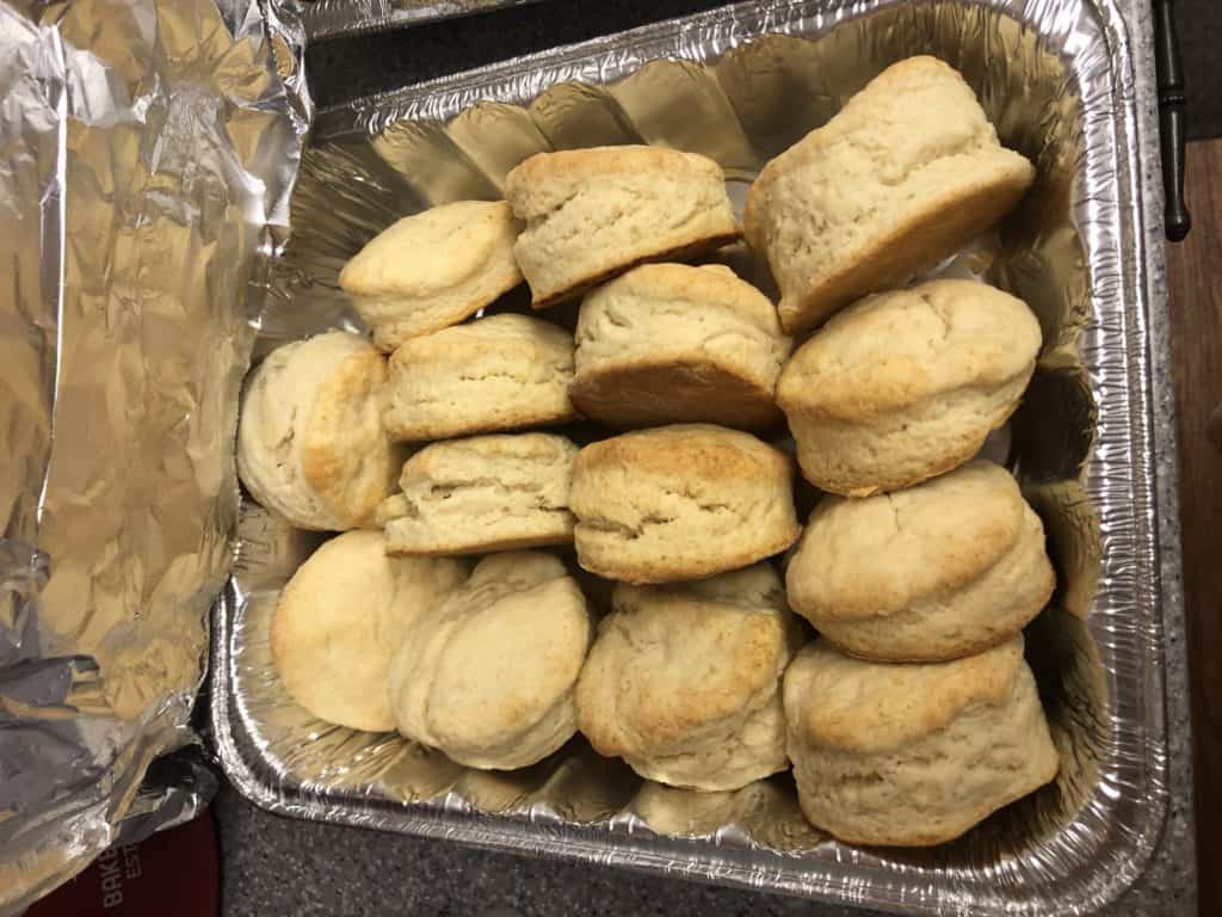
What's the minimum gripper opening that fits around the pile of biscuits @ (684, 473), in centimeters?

24.7cm.

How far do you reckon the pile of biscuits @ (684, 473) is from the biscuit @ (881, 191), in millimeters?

105mm.

